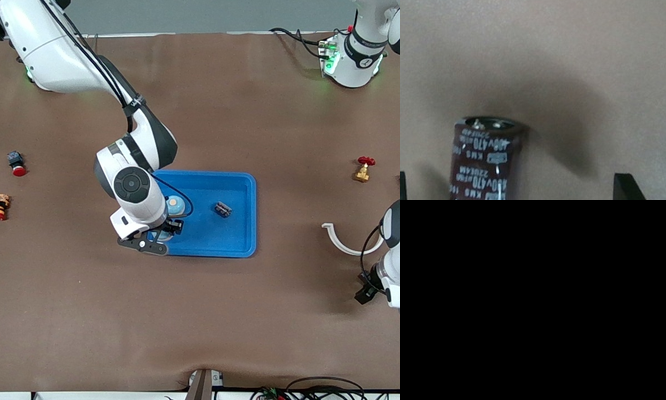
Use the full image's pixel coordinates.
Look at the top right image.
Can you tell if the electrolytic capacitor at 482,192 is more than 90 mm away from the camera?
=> yes
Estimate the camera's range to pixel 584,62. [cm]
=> 16.1 cm
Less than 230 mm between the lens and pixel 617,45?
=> yes
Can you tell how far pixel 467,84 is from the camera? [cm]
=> 16.4 cm
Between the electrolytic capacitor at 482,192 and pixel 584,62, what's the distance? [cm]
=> 7.1 cm
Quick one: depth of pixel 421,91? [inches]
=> 6.5 in
